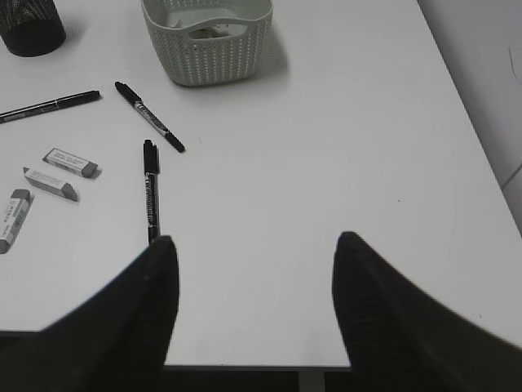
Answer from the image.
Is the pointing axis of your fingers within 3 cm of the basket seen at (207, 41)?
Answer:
no
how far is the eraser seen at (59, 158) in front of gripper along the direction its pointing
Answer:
roughly 30.2 cm
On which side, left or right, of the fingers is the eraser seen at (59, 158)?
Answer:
left
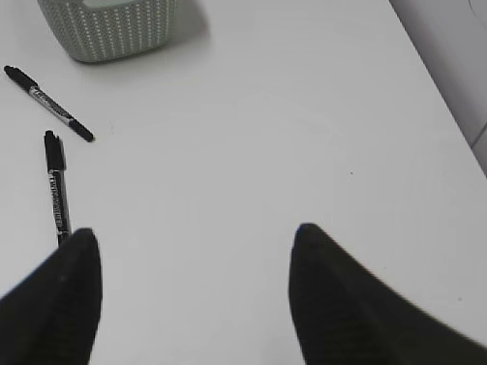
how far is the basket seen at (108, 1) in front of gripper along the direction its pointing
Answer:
roughly 42.3 cm
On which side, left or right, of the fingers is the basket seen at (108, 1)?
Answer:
left
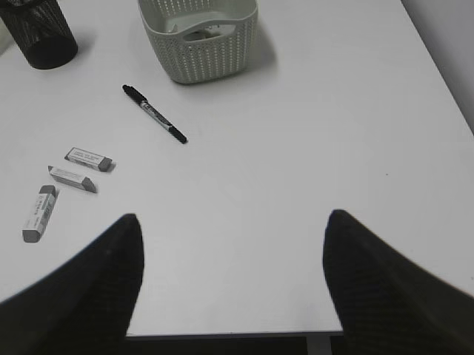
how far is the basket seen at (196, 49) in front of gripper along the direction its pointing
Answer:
roughly 40.0 cm
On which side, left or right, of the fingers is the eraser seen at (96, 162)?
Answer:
left
